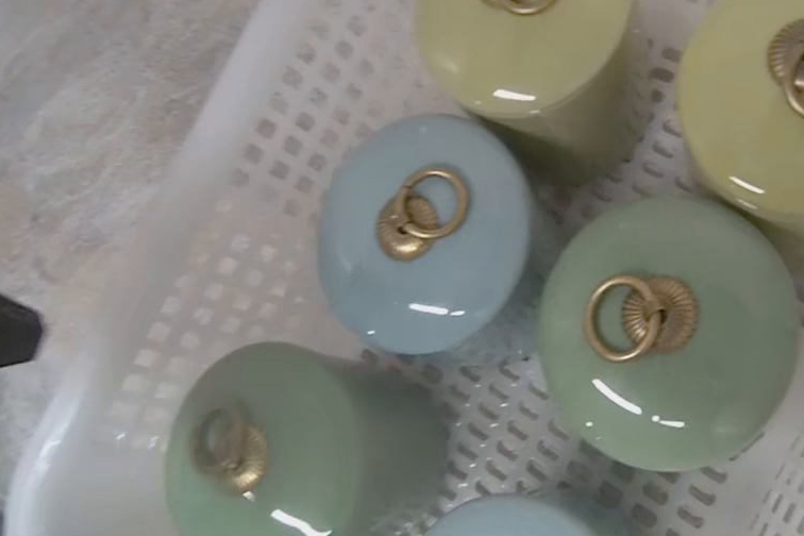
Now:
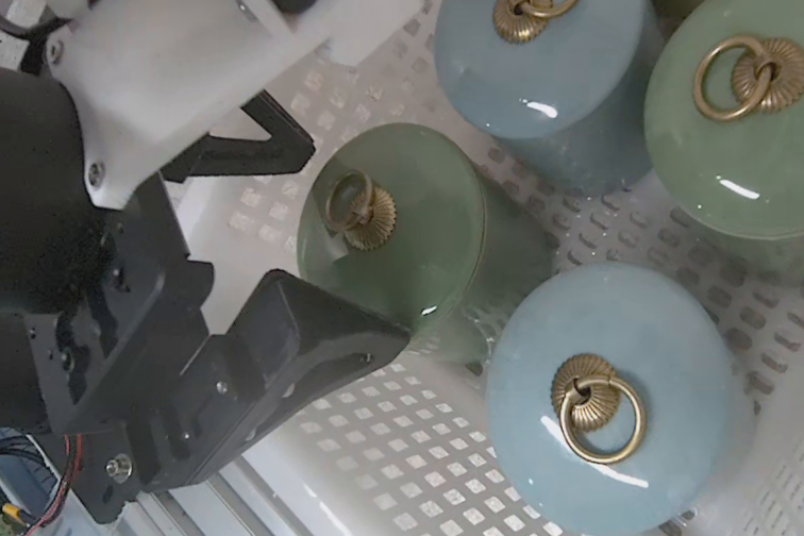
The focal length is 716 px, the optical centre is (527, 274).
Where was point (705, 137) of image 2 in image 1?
[601, 370]
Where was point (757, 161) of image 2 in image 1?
[652, 393]
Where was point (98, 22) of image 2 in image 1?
moved
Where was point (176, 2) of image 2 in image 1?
moved
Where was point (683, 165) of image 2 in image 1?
[578, 395]
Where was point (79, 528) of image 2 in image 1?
out of view
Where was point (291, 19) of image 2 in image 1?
moved
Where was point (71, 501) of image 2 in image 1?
out of view
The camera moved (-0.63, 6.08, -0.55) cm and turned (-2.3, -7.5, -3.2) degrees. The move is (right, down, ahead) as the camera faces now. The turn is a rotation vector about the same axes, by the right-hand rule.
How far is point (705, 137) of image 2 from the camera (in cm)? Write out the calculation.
Same point in image 1: (601, 370)
Lens distortion: small, but non-square pixels can throw off triangulation
Depth ~ 22.3 cm
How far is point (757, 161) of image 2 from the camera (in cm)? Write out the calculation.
Same point in image 1: (652, 393)
Lens distortion: small, but non-square pixels can throw off triangulation
Depth ~ 21.5 cm
